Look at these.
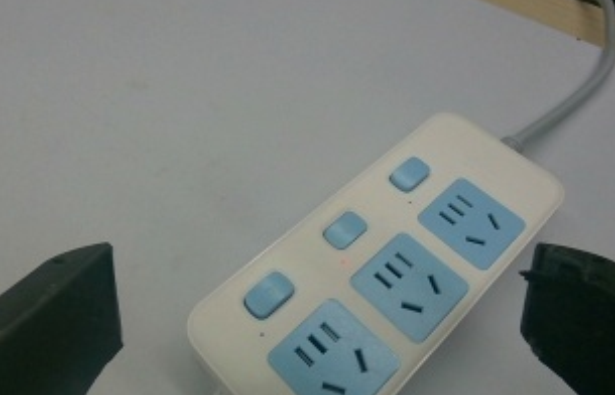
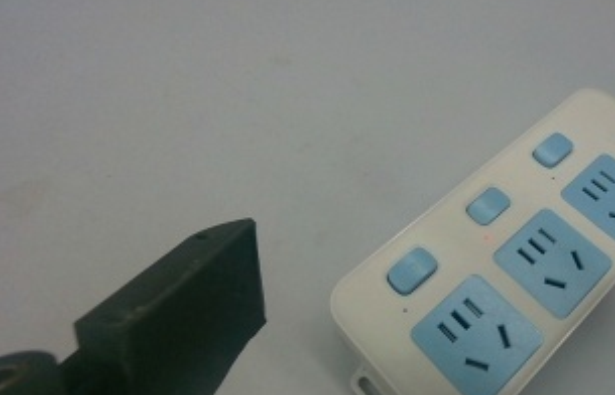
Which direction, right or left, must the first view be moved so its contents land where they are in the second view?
right
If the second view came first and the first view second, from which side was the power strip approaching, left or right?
right
